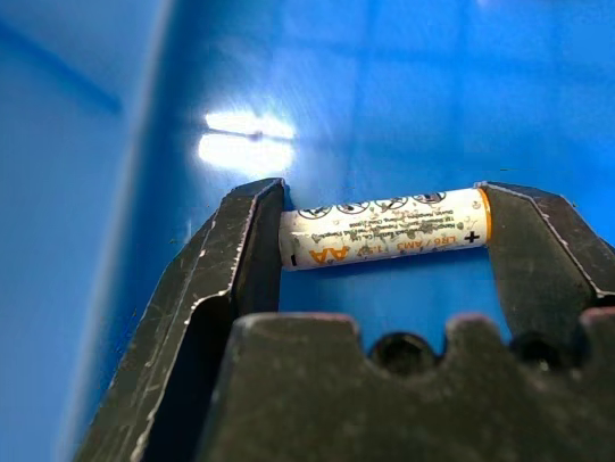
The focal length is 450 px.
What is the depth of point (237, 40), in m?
0.115
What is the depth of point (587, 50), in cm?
11.6
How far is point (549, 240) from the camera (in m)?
0.075
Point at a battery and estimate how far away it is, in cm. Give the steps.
Position in the image: (434, 222)
Edges: (380, 200), (388, 257)
Apparent span = sqrt((388 - 380)^2 + (257 - 200)^2) = 58 px
Physical span: about 1.3 cm
Depth = focal length * physical span / apparent span = 450 * 1.3 / 58 = 10.1 cm
